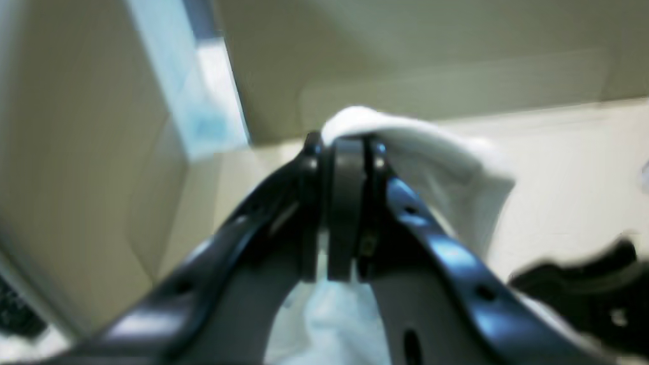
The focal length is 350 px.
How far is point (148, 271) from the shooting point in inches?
15.55

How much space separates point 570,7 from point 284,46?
0.439m

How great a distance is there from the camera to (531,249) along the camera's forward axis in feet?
1.211

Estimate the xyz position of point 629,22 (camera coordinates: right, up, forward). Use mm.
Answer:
(478, 251, 511)

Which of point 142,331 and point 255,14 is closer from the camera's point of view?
point 142,331

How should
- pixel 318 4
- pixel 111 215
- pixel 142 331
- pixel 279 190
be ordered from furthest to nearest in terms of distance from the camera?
pixel 318 4, pixel 111 215, pixel 279 190, pixel 142 331

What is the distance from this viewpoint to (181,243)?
447 millimetres

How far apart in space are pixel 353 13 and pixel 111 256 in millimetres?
437

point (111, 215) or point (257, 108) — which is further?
point (257, 108)

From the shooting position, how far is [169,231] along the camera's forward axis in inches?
17.94

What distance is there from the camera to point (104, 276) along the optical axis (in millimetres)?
322

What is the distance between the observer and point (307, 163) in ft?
0.326

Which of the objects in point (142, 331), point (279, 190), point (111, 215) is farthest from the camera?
point (111, 215)

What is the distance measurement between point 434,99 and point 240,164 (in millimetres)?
343

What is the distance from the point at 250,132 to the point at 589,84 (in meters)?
0.592

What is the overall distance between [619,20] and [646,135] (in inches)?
7.49

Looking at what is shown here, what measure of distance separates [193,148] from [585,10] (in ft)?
2.138

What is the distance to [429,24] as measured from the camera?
1.694 ft

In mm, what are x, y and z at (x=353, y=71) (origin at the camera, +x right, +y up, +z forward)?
(47, 180, 558)

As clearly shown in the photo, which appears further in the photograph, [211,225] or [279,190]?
[211,225]

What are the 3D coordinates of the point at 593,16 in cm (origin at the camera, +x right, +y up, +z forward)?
(41.5, 25.6, 50.7)

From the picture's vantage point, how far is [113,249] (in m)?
0.340

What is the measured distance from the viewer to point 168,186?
476 mm
